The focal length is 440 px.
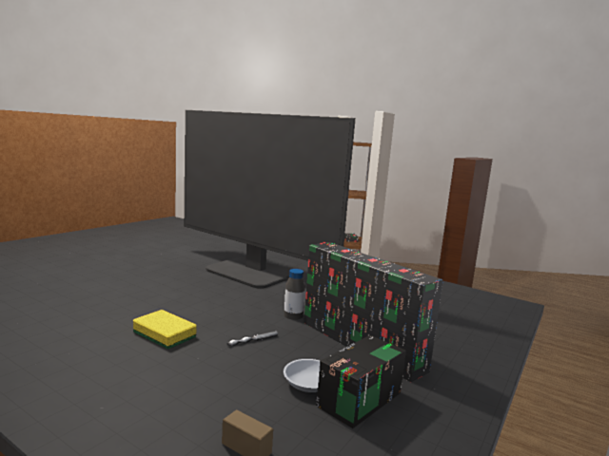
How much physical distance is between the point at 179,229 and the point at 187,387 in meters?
1.081

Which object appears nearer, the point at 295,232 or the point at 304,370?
the point at 304,370

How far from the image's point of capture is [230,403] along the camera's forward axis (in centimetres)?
66.3

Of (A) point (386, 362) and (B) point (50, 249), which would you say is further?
(B) point (50, 249)

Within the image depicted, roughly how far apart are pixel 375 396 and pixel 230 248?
3.044 feet

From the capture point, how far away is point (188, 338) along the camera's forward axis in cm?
84.3

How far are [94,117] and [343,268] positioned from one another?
117.5 cm

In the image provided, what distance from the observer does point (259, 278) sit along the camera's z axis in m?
1.185

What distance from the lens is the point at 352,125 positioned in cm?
100.4

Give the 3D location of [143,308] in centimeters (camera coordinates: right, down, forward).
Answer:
(-35.5, 17.7, 97.3)

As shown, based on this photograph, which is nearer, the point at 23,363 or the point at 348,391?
the point at 348,391

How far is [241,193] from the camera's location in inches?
48.67

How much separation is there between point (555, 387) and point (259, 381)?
210.9cm

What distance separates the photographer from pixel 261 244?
1219 mm

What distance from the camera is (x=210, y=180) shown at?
130.1cm

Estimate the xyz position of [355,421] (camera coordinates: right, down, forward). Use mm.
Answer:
(72, 274, 625)

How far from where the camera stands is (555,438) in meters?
1.851
